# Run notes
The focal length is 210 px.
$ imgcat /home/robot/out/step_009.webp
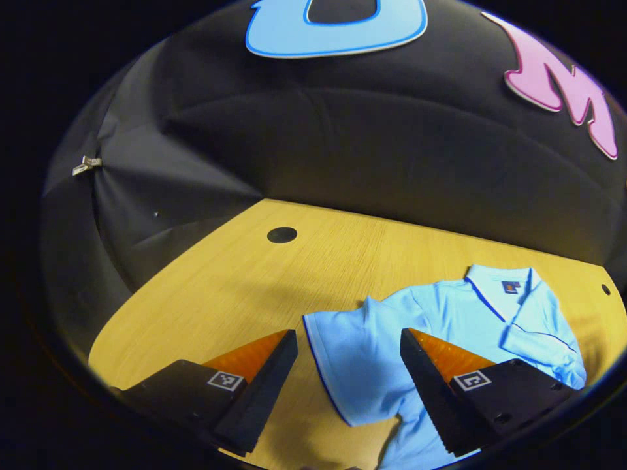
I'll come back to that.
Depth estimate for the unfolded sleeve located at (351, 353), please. ~16.5 centimetres
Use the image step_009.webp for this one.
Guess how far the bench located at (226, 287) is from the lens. ~23.9 centimetres
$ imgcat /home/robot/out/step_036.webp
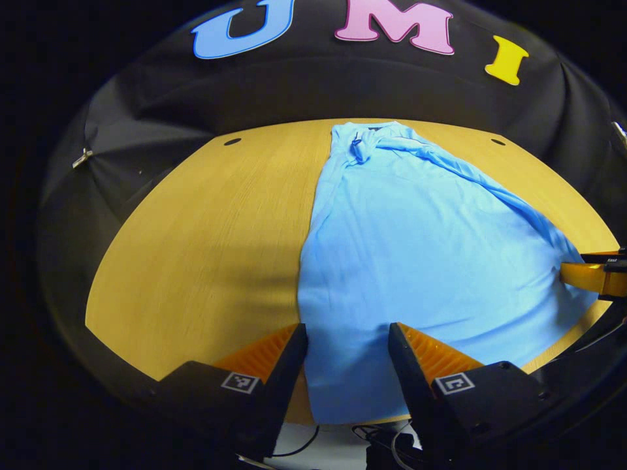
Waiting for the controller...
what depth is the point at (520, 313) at ~10.5 centimetres
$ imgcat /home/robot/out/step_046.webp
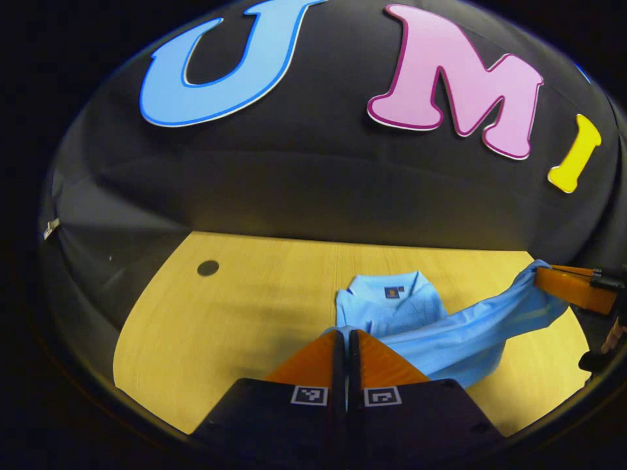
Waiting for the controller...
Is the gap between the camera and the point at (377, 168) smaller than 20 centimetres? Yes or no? No
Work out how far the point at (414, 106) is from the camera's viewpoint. ~21.6 centimetres
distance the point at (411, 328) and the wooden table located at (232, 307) ~31.6 centimetres
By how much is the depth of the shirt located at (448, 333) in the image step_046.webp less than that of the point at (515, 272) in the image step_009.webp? 7.7 centimetres
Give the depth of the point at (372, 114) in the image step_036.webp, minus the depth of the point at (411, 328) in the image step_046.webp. 24.7 centimetres
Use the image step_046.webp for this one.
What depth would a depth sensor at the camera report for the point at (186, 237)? ~51.3 centimetres
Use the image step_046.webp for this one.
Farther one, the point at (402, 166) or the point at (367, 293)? The point at (367, 293)
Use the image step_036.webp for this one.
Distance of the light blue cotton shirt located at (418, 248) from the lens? ~18.2 centimetres
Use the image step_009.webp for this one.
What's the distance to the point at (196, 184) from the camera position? ~40.9 centimetres
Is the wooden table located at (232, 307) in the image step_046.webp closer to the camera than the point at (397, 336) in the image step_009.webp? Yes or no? No
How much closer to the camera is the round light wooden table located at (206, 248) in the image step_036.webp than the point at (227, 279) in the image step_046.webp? 17.3 centimetres
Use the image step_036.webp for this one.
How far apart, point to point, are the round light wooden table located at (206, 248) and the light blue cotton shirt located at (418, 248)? ~23.0 centimetres
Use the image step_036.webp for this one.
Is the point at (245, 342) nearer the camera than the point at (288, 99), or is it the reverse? The point at (245, 342)
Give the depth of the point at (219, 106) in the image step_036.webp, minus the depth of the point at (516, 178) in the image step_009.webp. 29.1 centimetres
